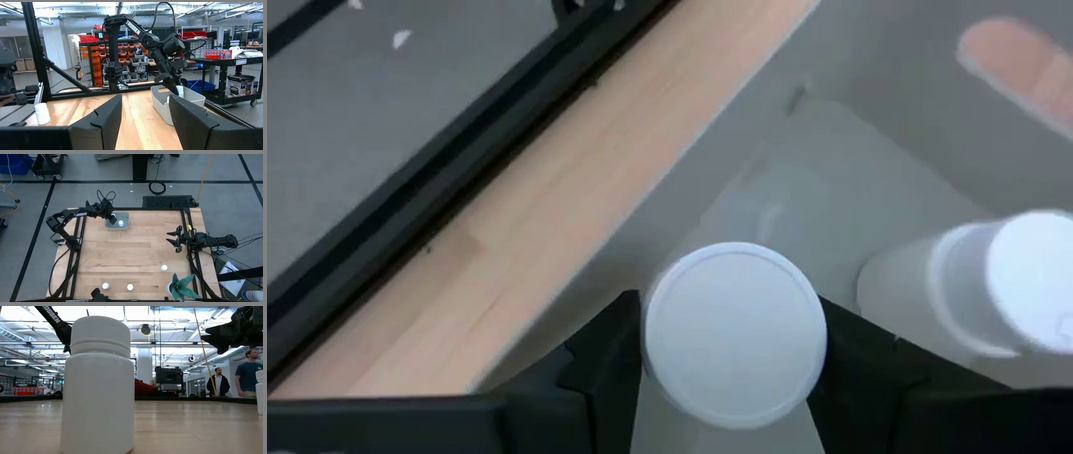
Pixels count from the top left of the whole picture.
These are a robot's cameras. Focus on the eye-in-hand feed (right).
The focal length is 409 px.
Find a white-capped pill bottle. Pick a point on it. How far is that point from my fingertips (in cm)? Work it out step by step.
Where the fingertips would meet: at (711, 302), depth ≈ 11.0 cm
White-capped pill bottle: at (735, 333), depth ≈ 7.7 cm
Ahead = object depth − fingertip depth = 7.7 − 11.0 = -3.3 cm
Right of the fingertips ≈ 0.2 cm
Down from the fingertips ≈ 0.0 cm
Total distance = √(ahead² + right² + down²) = √((-3.3)² + 0.2² + 0.0²) = 3.3 cm
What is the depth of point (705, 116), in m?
0.19
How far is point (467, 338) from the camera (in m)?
0.16
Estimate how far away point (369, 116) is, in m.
0.18
